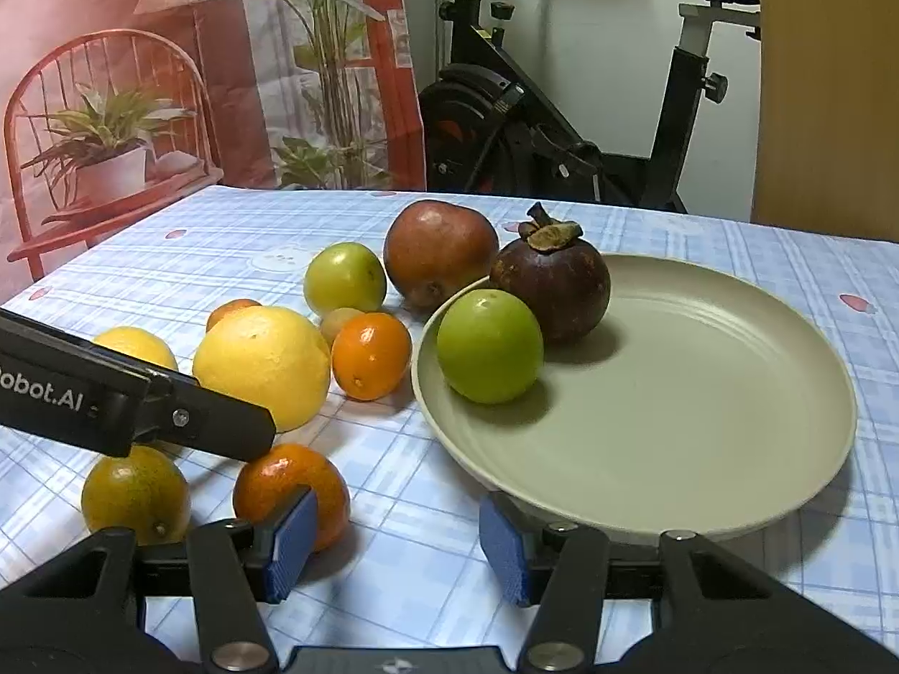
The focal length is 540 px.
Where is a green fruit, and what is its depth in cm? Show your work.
Pixel: (490, 342)
Edges: (489, 289), (489, 403)
Apparent span = 403 - 289 = 114 px
Real span: about 4.8 cm
Depth = focal length * real span / apparent span = 540 * 4.8 / 114 = 22.7 cm
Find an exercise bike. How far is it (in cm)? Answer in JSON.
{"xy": [494, 131], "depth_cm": 115.8}
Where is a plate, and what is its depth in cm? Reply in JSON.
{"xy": [706, 410], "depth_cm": 21.3}
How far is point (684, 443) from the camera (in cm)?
20.0
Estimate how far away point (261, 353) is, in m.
0.215
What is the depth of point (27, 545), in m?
0.200
